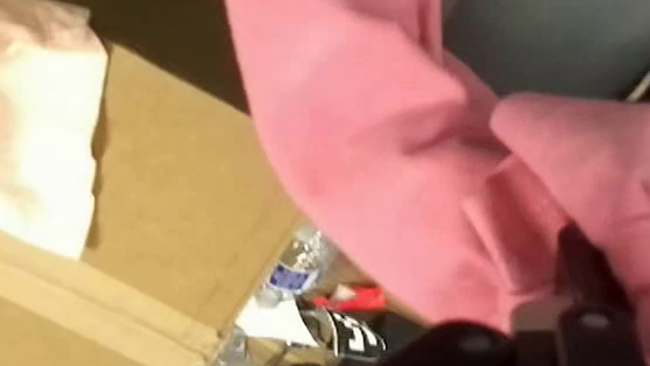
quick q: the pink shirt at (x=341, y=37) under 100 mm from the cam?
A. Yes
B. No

B.

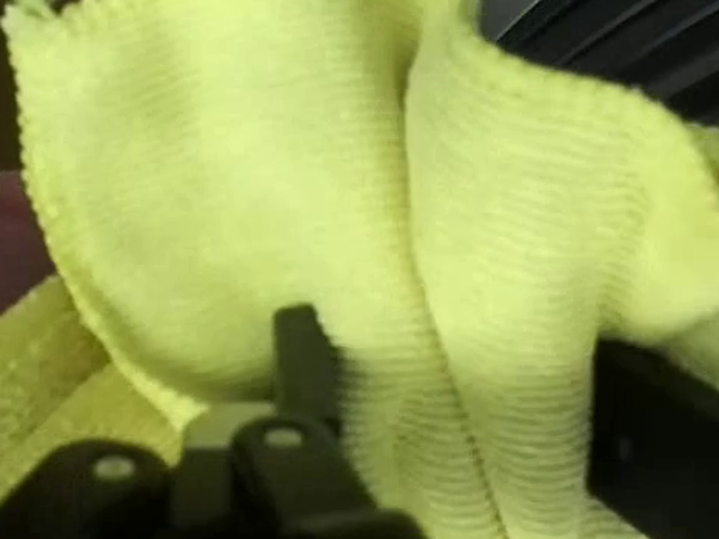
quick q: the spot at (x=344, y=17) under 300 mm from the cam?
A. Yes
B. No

A.

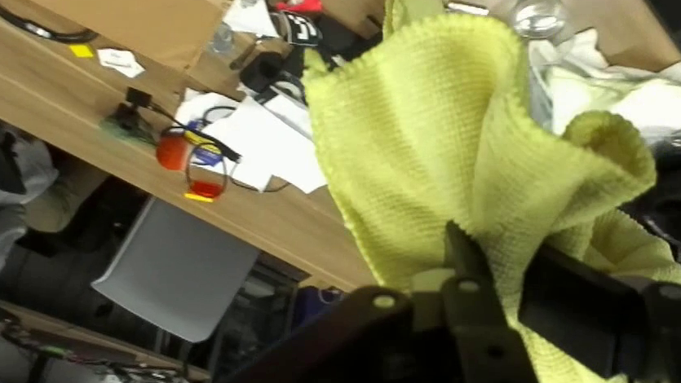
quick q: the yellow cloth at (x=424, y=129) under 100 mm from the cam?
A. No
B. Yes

A.

